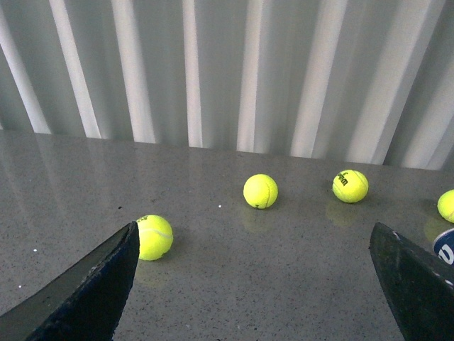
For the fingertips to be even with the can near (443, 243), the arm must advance 21.3 cm.
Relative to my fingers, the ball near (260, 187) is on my right.
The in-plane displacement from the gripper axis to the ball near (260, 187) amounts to 5.5 cm right and 21.6 cm down.
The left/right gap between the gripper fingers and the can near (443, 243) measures 29.4 cm right.
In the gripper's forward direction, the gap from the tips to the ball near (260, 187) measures 36.8 cm.
